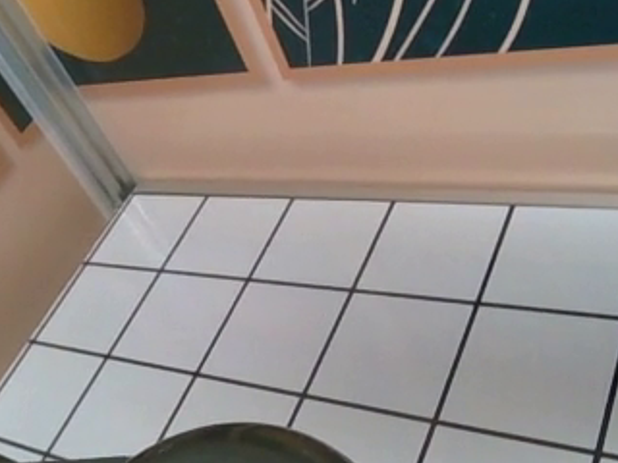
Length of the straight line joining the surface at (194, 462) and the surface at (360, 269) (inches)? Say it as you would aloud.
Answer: twenty-one inches
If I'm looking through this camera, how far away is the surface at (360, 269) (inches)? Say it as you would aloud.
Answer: twenty-five inches
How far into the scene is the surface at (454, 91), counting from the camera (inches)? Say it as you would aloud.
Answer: twenty-four inches
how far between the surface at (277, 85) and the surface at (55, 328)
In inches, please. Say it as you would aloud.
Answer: twelve inches
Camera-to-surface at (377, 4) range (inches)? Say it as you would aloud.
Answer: twenty-three inches
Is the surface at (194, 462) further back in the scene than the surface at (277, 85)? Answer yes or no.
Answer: no
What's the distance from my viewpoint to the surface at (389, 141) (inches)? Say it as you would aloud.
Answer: twenty-six inches
